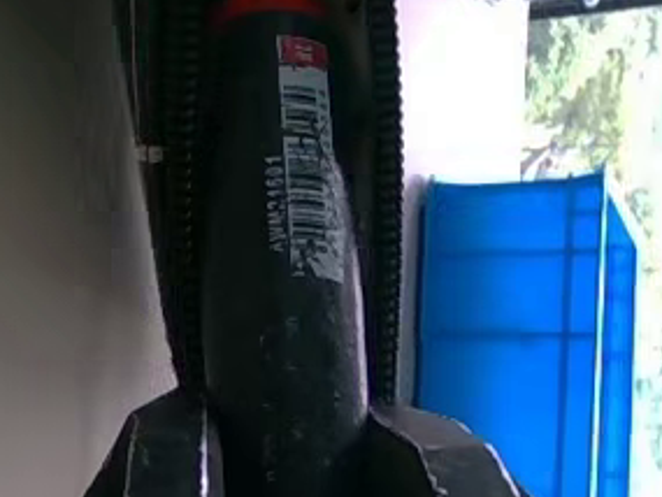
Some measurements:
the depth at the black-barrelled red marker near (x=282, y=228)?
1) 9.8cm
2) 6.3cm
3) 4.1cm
1
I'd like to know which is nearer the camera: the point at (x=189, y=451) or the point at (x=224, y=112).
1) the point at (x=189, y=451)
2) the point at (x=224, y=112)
1
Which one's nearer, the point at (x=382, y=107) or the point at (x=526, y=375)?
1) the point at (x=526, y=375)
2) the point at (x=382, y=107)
2
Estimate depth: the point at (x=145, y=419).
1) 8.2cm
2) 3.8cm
1
